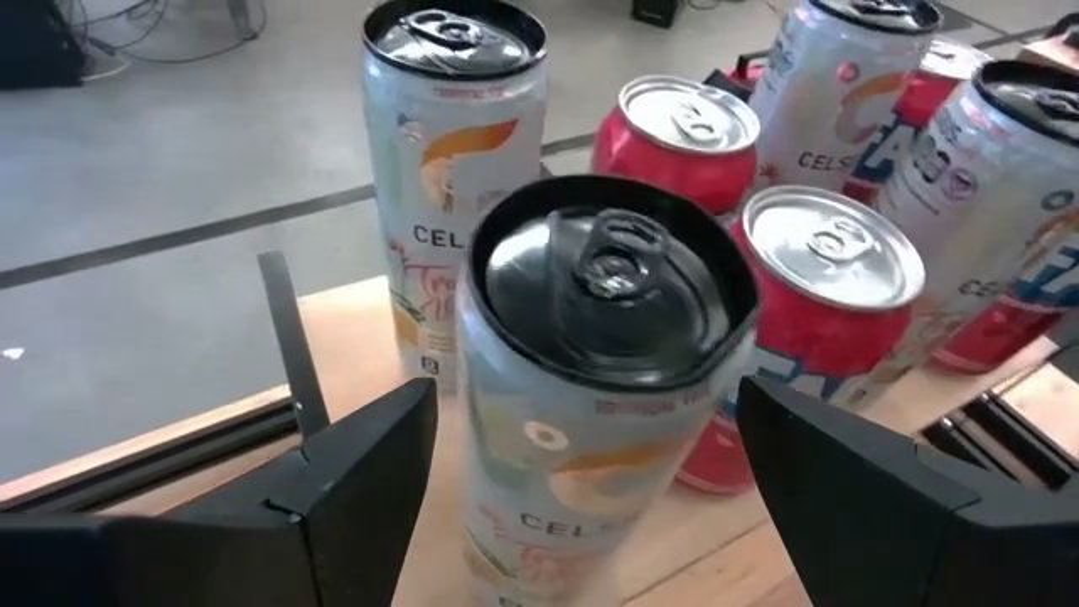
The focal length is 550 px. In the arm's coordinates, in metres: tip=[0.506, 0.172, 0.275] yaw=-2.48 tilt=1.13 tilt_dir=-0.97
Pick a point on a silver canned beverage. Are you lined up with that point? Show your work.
Silver canned beverage: pixel (456, 73)
Spot straight below the gripper: (593, 403)
Offset right in the image ~ -0.037 m
Offset up in the image ~ 0.082 m
Image right, in the arm's axes = (cos(yaw), sin(yaw)) = (cos(-2.48), sin(-2.48)) = (-0.789, -0.614)
Image up, in the arm's axes = (-sin(yaw), cos(yaw)) = (0.614, -0.789)
Move = offset right * image right + offset up * image up = -0.037 * (-0.789, -0.614) + 0.082 * (0.614, -0.789) = (0.080, -0.042) m
Goal = tip + move = (0.506, 0.172) + (0.080, -0.042) = (0.586, 0.130) m
Distance to move = sqrt(0.080**2 + (-0.042)**2) = 0.090 m
Lined up (within 0.02 m)? 0.090 >= 0.02, so no
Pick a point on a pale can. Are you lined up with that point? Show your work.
Pale can: pixel (852, 42)
Spot straight below the gripper: (593, 403)
Offset right in the image ~ 0.105 m
Offset up in the image ~ 0.154 m
Image right, in the arm's axes = (cos(yaw), sin(yaw)) = (cos(-2.48), sin(-2.48)) = (-0.789, -0.614)
Image up, in the arm's axes = (-sin(yaw), cos(yaw)) = (0.614, -0.789)
Move = offset right * image right + offset up * image up = 0.105 * (-0.789, -0.614) + 0.154 * (0.614, -0.789) = (0.012, -0.186) m
Goal = tip + move = (0.506, 0.172) + (0.012, -0.186) = (0.518, -0.014) m
Distance to move = sqrt(0.012**2 + (-0.186)**2) = 0.186 m
Lined up (within 0.02 m)? 0.186 >= 0.02, so no
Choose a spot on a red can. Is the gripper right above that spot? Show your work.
Red can: pixel (676, 137)
Spot straight below the gripper: (593, 403)
Offset right in the image ~ 0.039 m
Offset up in the image ~ 0.122 m
Image right, in the arm's axes = (cos(yaw), sin(yaw)) = (cos(-2.48), sin(-2.48)) = (-0.789, -0.614)
Image up, in the arm's axes = (-sin(yaw), cos(yaw)) = (0.614, -0.789)
Move = offset right * image right + offset up * image up = 0.039 * (-0.789, -0.614) + 0.122 * (0.614, -0.789) = (0.044, -0.120) m
Goal = tip + move = (0.506, 0.172) + (0.044, -0.120) = (0.550, 0.052) m
Distance to move = sqrt(0.044**2 + (-0.120)**2) = 0.128 m
Lined up (within 0.02 m)? 0.128 >= 0.02, so no
